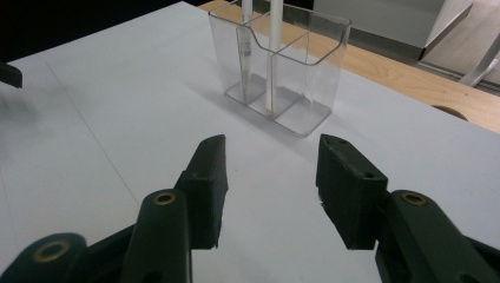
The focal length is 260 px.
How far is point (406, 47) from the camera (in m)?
1.459
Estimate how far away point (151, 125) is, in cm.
29.8
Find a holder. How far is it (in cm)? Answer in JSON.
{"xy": [281, 65], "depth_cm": 22.3}
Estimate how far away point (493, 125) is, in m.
0.284
